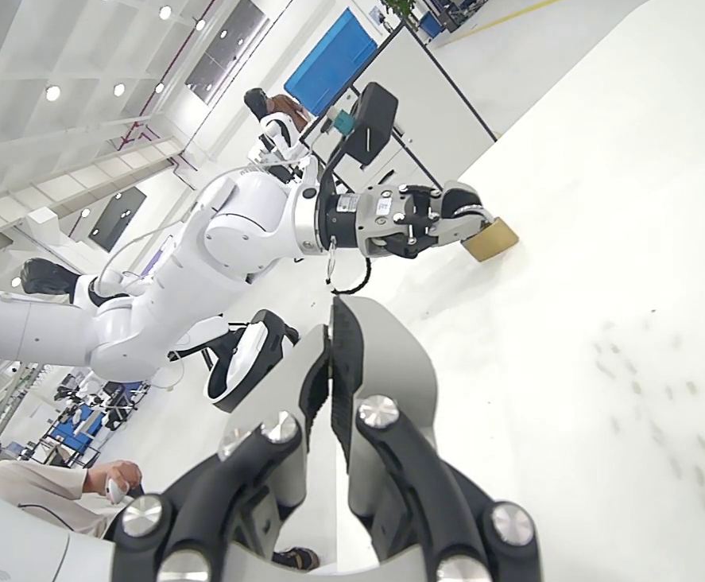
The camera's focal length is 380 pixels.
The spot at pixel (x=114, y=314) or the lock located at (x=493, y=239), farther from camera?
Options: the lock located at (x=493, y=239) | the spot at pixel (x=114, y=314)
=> the spot at pixel (x=114, y=314)
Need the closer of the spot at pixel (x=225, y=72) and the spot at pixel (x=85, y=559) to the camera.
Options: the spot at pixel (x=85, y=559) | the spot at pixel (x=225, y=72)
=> the spot at pixel (x=85, y=559)
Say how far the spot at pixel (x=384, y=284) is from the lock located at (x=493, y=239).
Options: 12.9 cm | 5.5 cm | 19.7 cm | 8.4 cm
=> 19.7 cm
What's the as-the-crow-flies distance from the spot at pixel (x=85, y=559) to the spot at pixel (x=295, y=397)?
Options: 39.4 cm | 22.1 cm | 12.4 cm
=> 39.4 cm
